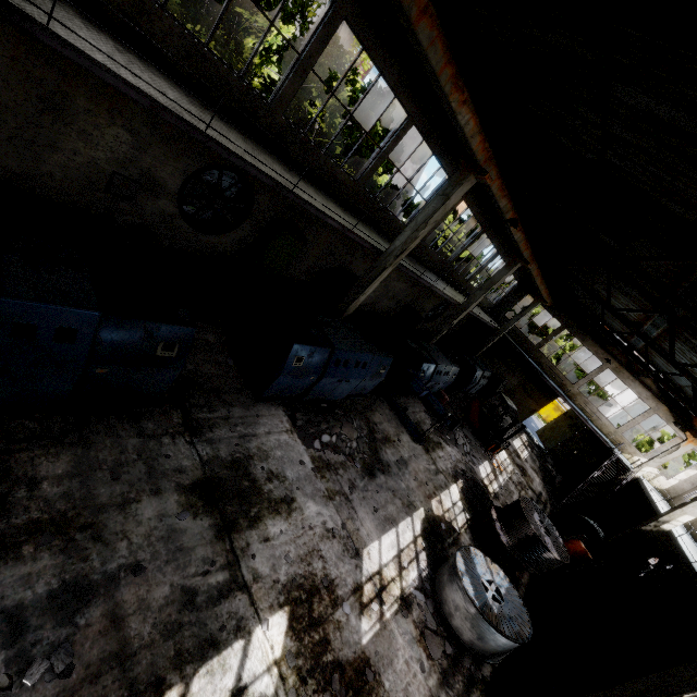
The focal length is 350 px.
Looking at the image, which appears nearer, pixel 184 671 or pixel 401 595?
pixel 184 671

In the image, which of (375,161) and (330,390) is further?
(375,161)

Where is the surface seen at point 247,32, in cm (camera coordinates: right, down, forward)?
(-380, -1194, 1315)

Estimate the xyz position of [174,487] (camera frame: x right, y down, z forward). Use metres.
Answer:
(-2.89, 2.31, 5.79)

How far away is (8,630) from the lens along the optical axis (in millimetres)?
3609

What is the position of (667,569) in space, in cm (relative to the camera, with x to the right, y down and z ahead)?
(1568, 1086, 1716)

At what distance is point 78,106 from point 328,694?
1155cm

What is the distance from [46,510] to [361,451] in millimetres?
7041

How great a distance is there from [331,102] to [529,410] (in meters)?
26.7

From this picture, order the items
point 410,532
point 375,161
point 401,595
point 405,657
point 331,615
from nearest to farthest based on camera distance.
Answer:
point 331,615 → point 405,657 → point 401,595 → point 410,532 → point 375,161

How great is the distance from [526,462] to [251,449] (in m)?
20.3

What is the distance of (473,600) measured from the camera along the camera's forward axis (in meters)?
7.42

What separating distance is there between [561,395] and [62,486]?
28663mm

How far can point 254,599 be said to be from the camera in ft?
17.9

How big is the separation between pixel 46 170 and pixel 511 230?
15.2 m

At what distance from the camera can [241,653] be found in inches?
191

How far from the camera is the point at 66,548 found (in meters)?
4.35

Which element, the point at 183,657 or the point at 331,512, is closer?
the point at 183,657

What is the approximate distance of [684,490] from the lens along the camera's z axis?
76.3 ft

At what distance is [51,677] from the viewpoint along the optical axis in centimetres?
359

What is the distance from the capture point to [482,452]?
1753cm

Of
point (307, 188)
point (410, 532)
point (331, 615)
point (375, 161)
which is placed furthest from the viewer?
point (375, 161)

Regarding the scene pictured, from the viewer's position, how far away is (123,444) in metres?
5.69
